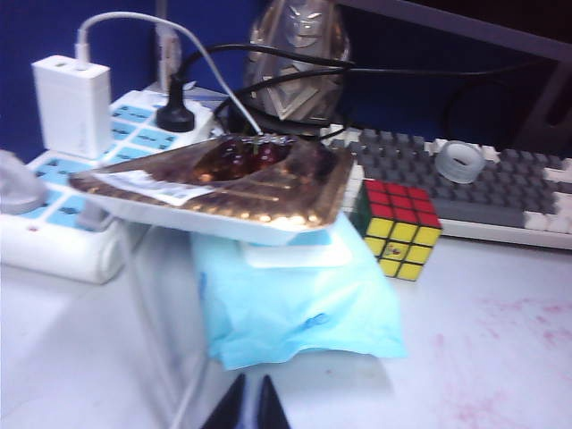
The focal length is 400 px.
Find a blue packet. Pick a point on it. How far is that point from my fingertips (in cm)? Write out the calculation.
Where the fingertips would meet: at (253, 378), depth: about 9.5 cm
Blue packet: at (295, 304), depth: about 22.8 cm
Forward = object depth - fingertip depth = 22.8 - 9.5 = 13.3 cm
Right of the fingertips: about 1.0 cm
Down from the fingertips: about 1.2 cm
Distance = sqrt(forward^2 + right^2 + down^2) = sqrt(13.3^2 + 1.0^2 + 1.2^2) = 13.4 cm
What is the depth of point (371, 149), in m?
0.437
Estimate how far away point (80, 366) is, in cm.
22.7
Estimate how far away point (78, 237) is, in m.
0.260
